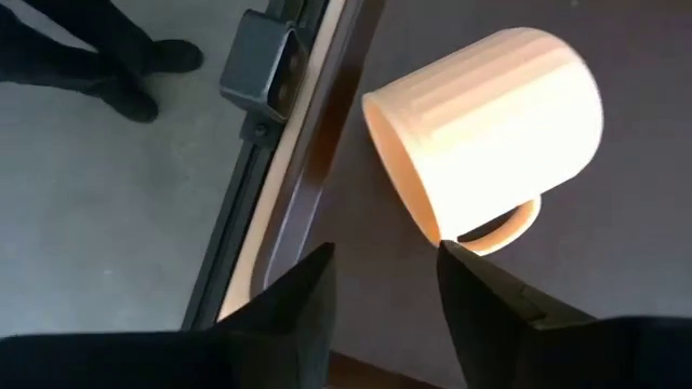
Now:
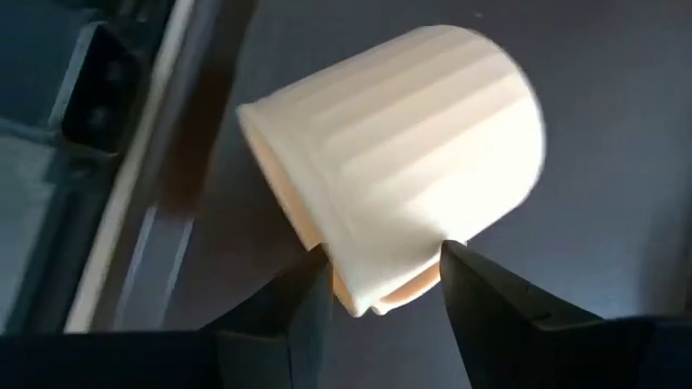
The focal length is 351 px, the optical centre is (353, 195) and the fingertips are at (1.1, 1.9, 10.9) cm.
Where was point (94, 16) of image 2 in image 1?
[289, 25]
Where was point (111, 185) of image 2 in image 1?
[279, 142]
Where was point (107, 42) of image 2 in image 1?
[293, 42]
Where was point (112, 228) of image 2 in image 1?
[277, 180]
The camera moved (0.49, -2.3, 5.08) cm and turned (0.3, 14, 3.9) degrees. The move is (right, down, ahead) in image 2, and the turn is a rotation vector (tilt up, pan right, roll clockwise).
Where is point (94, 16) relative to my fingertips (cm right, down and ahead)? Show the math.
In image 1: (289, 25)
Lens distortion: small
Without the rotation = (289, 25) rotated by (-0.3, -14, -3.9) degrees = (182, 21)
Parallax in x = 182 - 94 = 88 px
Pixels from centre = 182 - 353 = -171 px
Depth = (focal length * move right - pixels from centre * move ahead) / parallax = (351 * 0.49 - (-171) * 5.08) / 88 = (171.99 - (-868.68)) / 88 = 1040.67 / 88 = 11.8 cm
Right of the camera: about -8.9 cm
Down from the camera: about -6.1 cm
From the fingertips = (right, down, depth) - fingertips = (-8.9, -6.1, 11.8) - (1.1, 1.9, 10.9) = (-10.0, -8.0, 0.9) cm
Between the fingers? no
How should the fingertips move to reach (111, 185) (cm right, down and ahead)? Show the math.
In image 1: (279, 142)
Lens distortion: small
Without the rotation = (279, 142) rotated by (-0.3, -14, -3.9) degrees = (179, 148)
Parallax in x = 179 - 111 = 68 px
Pixels from centre = 179 - 353 = -174 px
Depth = (focal length * move right - pixels from centre * move ahead) / parallax = (351 * 0.49 - (-174) * 5.08) / 68 = (171.99 - (-883.92)) / 68 = 1055.91 / 68 = 15.5 cm
Right of the camera: about -10.8 cm
Down from the camera: about -0.5 cm
From the fingertips = (right, down, depth) - fingertips = (-10.8, -0.5, 15.5) - (1.1, 1.9, 10.9) = (-11.9, -2.4, 4.6) cm
Between the fingers? no
